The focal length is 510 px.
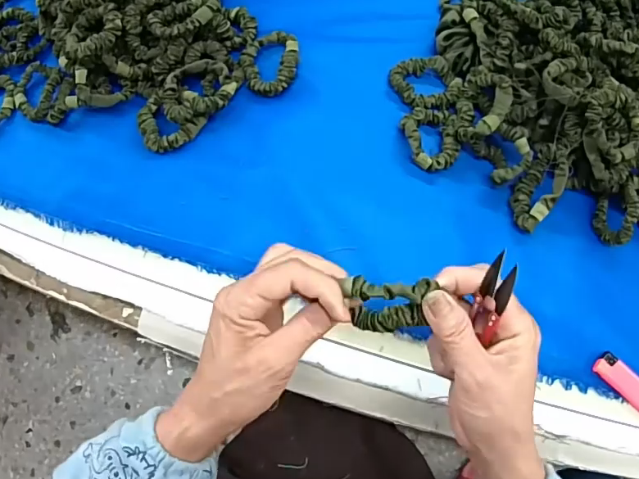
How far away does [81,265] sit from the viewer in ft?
1.308

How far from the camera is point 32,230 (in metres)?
0.408

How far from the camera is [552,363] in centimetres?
38.1

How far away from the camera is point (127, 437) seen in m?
0.287

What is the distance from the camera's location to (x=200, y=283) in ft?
1.293

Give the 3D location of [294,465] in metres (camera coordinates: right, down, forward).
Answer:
(-0.027, 0.237, 0.494)

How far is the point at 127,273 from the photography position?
397 mm

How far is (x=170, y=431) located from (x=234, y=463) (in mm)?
251

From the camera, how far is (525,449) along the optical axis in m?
0.264

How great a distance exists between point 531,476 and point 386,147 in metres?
0.305

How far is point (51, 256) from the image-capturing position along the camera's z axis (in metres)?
0.400

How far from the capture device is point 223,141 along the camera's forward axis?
0.447 m

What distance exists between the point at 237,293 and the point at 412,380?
0.552 ft

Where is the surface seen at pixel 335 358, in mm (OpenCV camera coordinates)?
(12, 89, 373)

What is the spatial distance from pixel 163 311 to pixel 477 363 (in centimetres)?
24.5

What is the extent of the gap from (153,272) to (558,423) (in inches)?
14.02

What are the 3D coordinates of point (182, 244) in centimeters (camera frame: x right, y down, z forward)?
(-11.4, 0.3, 40.9)
